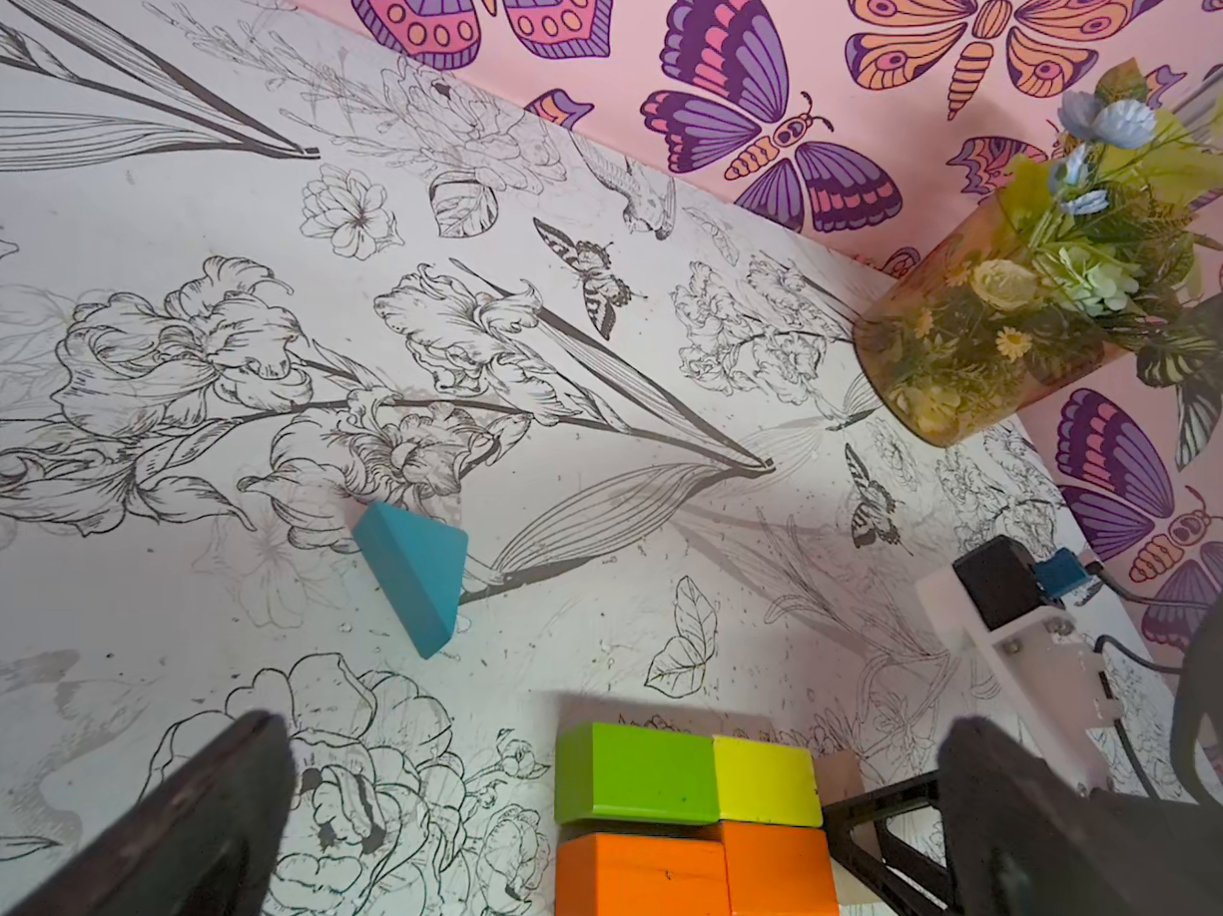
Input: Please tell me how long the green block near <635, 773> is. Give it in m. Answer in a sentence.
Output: Lengthwise, the green block near <635, 773> comes in at around 0.066m.
